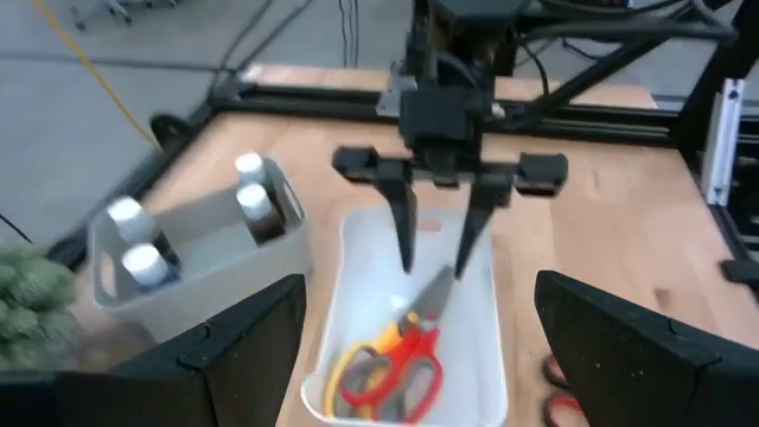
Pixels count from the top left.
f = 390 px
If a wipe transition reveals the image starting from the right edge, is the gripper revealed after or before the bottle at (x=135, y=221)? Before.
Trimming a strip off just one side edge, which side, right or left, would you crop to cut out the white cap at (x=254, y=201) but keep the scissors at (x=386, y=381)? Left.
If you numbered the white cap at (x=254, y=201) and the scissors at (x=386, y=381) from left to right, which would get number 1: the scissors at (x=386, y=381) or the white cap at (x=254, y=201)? The white cap.
